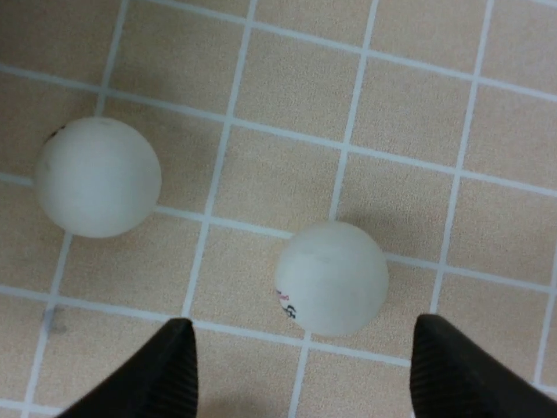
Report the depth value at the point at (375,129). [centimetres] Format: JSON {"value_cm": 21.0}
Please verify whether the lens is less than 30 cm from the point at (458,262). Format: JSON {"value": true}
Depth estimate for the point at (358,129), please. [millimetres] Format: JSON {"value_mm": 209}
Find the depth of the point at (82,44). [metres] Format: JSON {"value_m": 0.201}
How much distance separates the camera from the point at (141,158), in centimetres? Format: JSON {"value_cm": 17.0}
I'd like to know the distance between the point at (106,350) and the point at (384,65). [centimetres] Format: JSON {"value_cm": 15.3}
